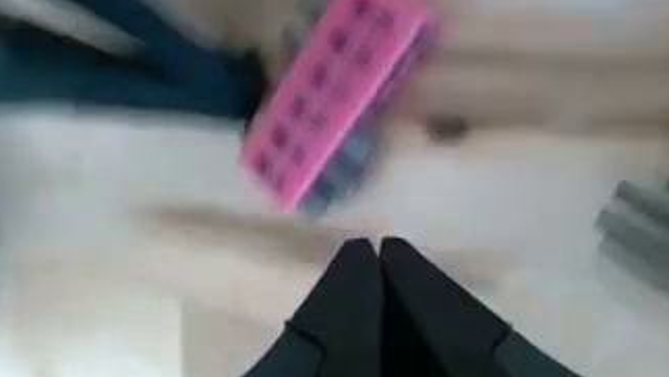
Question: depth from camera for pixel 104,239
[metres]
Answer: 0.187m

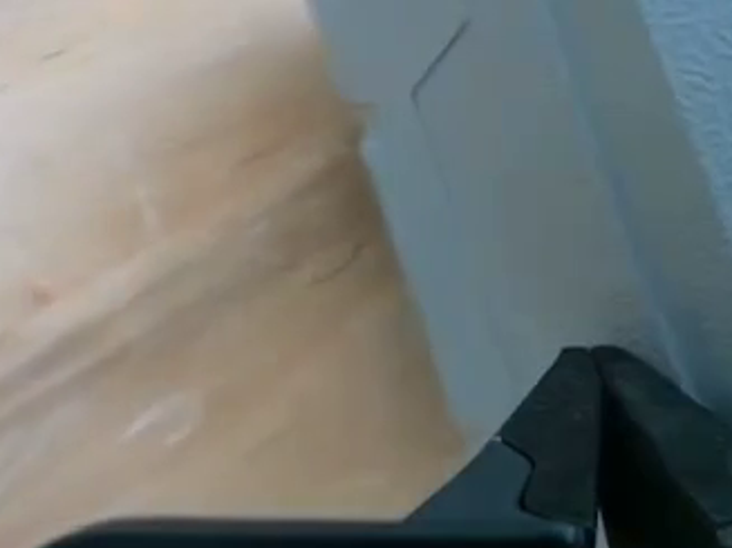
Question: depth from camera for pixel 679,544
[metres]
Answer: 0.061m

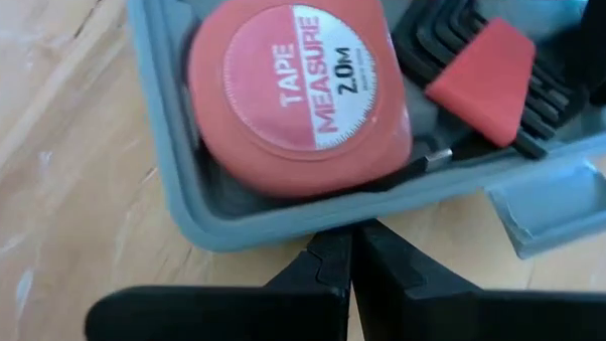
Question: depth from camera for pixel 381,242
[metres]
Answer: 0.078m

